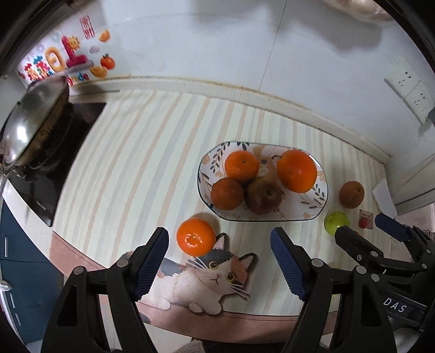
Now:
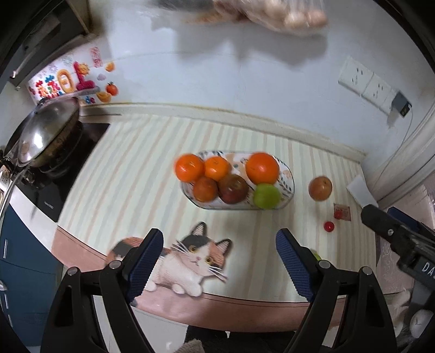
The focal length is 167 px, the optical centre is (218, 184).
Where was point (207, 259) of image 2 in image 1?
[228, 276]
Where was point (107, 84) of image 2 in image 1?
[102, 57]
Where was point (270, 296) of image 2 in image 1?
[290, 311]
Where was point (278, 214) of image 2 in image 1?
[307, 224]
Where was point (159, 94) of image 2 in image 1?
[167, 66]
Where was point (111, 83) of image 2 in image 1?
[106, 55]
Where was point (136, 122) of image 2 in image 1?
[137, 100]
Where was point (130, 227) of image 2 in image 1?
[135, 238]
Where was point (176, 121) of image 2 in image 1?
[188, 99]
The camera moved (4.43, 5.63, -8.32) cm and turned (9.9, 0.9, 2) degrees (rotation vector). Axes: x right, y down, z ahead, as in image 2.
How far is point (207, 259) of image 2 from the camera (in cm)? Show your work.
Match in image 1: (228, 276)
Lens distortion: too large to triangulate
Depth ≈ 32.1 cm
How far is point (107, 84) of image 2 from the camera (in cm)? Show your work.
Match in image 1: (102, 57)
Lens distortion: too large to triangulate
Depth ≈ 42.2 cm
